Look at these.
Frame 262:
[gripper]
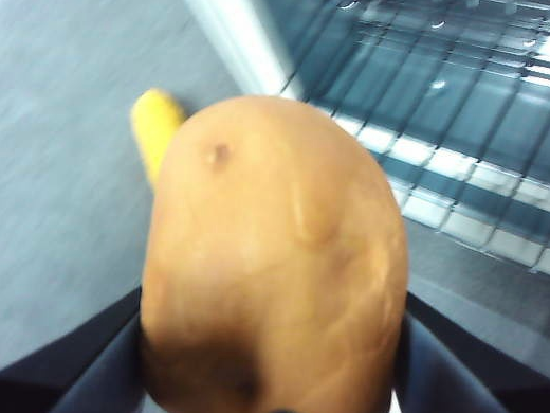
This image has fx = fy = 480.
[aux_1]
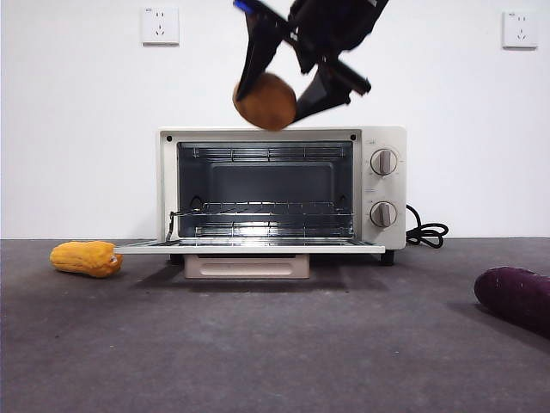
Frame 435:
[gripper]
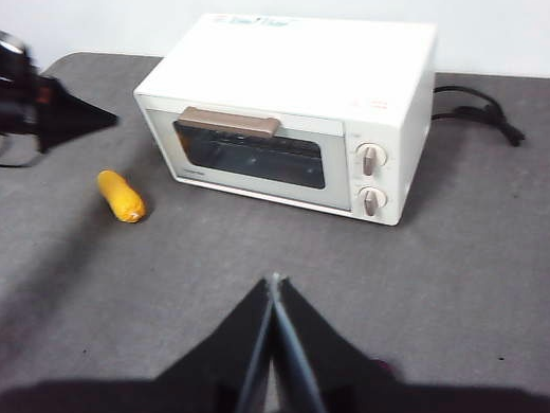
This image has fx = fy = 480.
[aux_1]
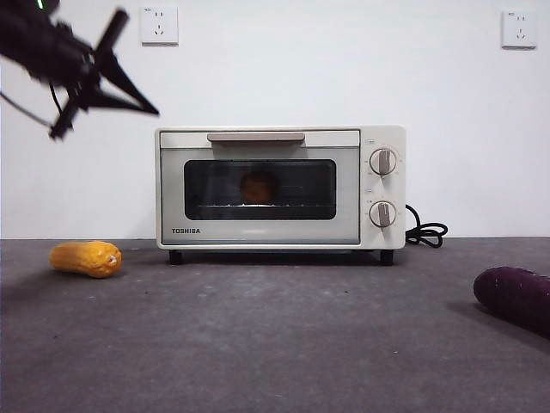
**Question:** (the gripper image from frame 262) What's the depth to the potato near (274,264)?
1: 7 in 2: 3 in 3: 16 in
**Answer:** 2: 3 in

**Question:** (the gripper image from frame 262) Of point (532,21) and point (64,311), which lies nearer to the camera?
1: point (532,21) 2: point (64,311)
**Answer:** 1: point (532,21)

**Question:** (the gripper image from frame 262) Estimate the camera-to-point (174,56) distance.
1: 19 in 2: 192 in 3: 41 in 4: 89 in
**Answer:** 1: 19 in

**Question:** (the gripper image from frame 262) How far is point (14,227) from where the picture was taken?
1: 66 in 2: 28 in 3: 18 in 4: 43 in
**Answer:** 3: 18 in

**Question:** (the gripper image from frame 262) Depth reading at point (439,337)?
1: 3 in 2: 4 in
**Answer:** 2: 4 in

